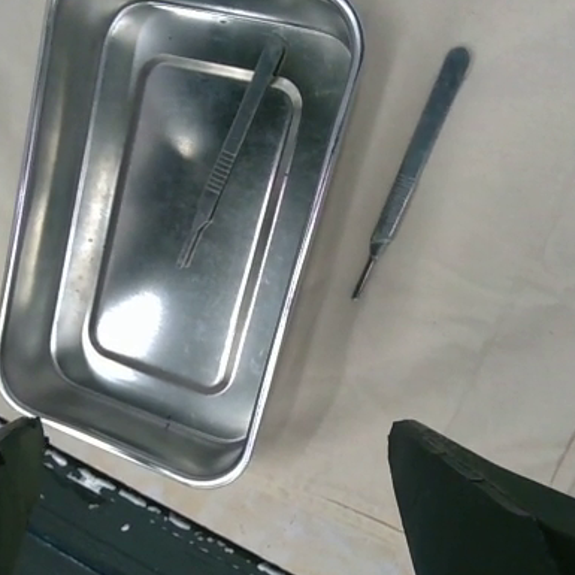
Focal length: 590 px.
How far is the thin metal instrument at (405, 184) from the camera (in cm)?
26.9
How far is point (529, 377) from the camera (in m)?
0.278
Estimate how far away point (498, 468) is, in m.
0.104
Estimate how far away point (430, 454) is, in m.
0.118
